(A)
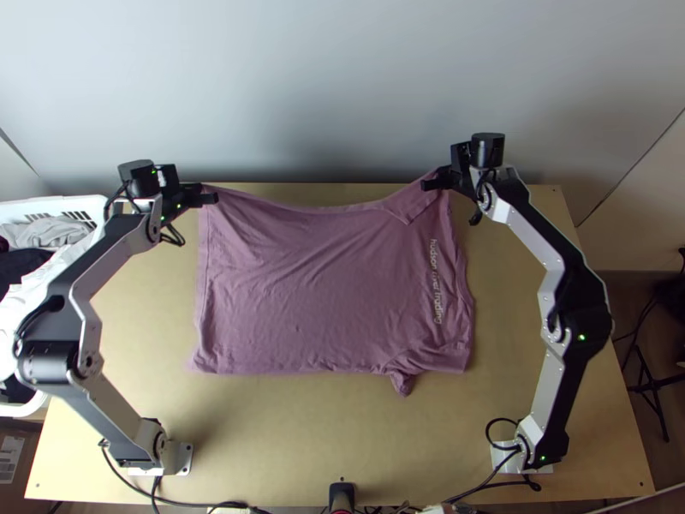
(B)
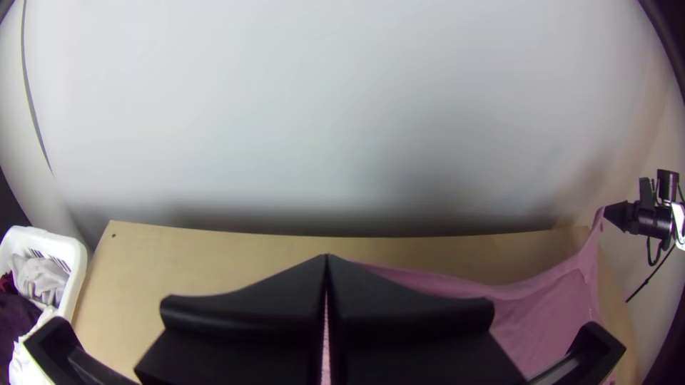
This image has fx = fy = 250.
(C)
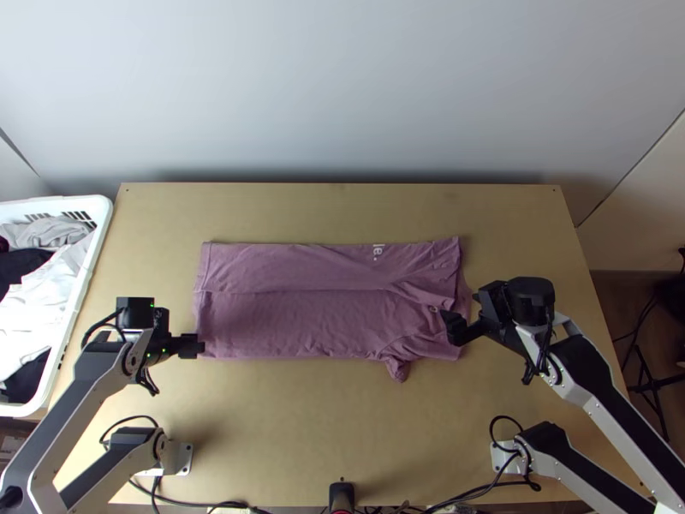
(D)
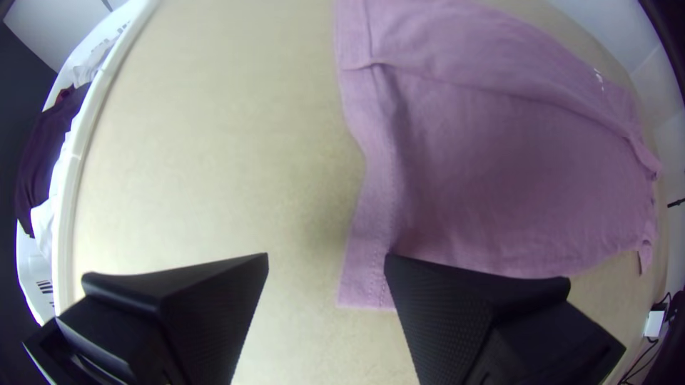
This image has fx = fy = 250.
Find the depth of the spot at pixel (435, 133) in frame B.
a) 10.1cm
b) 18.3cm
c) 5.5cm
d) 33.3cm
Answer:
d)
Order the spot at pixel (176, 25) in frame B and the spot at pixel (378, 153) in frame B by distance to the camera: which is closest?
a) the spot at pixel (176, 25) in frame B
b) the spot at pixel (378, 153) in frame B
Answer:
a)
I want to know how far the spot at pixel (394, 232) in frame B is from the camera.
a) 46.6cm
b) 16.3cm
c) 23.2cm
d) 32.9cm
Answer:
a)
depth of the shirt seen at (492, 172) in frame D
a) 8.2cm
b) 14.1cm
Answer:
b)
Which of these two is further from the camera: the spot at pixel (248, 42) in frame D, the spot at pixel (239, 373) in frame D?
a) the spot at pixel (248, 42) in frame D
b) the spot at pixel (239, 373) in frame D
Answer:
a)
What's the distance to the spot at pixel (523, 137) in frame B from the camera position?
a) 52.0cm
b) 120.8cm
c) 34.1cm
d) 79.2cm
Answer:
c)
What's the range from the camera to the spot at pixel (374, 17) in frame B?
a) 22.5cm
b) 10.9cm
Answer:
a)
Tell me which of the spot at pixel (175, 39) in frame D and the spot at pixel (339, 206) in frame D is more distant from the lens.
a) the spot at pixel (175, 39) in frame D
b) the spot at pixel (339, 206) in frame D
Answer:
a)
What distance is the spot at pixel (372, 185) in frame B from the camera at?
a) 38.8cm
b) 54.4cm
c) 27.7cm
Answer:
a)
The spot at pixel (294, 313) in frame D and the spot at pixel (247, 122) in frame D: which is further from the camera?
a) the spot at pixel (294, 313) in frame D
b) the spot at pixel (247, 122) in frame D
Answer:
b)
